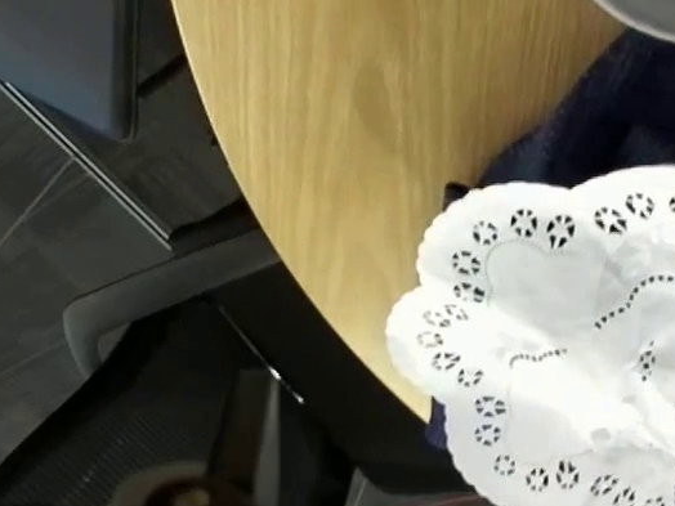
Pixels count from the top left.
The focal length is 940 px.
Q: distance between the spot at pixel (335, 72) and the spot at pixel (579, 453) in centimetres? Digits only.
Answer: 23.0
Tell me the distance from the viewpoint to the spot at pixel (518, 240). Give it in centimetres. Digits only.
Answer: 40.4
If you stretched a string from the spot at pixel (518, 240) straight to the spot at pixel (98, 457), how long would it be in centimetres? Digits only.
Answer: 67.9
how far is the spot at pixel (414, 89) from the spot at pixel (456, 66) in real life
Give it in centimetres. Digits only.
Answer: 2.7
